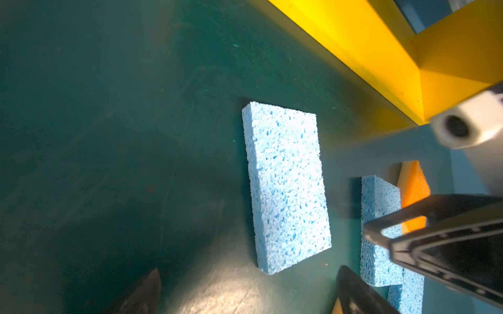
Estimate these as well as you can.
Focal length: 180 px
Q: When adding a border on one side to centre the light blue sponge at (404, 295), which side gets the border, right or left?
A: Right.
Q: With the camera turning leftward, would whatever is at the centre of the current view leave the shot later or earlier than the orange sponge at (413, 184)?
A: Later.
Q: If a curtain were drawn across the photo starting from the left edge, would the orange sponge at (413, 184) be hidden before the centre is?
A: No.
